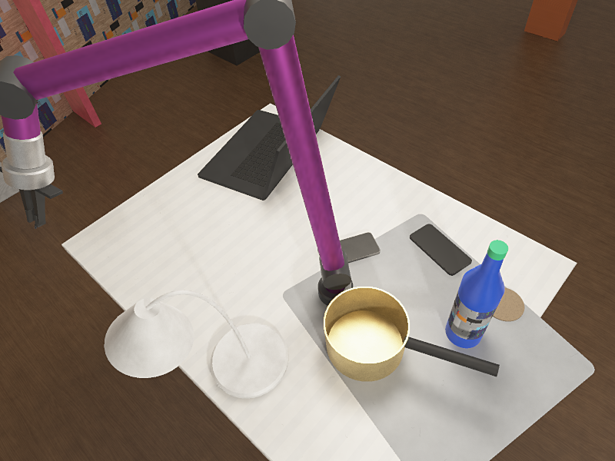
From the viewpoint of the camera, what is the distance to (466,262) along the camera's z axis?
110.2 centimetres

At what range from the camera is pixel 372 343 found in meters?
0.990

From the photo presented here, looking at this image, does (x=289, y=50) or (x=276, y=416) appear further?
(x=276, y=416)

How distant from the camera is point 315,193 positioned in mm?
785

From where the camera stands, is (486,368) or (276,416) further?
(276,416)

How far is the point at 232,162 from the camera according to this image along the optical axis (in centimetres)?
137.5

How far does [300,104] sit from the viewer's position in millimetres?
650

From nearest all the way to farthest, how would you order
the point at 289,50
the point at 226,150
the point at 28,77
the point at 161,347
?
the point at 289,50, the point at 28,77, the point at 161,347, the point at 226,150

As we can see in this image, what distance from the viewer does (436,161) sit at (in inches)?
103.86

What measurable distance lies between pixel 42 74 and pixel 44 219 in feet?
0.896

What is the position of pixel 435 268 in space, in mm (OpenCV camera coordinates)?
(305, 91, 1106)

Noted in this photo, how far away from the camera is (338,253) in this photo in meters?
0.932

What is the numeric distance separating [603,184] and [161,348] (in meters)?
2.508

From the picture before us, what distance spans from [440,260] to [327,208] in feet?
1.365

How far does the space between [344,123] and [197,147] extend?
92.2cm

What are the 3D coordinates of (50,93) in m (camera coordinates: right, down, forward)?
(-0.355, -0.190, 0.642)

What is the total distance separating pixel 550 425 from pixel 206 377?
1.393m

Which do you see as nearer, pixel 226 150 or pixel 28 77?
pixel 28 77

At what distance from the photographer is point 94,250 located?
121.0cm

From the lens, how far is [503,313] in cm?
101.6

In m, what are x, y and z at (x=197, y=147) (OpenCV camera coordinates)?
(-0.672, -0.507, 2.850)

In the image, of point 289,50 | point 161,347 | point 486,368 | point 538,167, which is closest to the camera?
point 289,50

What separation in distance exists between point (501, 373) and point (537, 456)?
0.979 metres
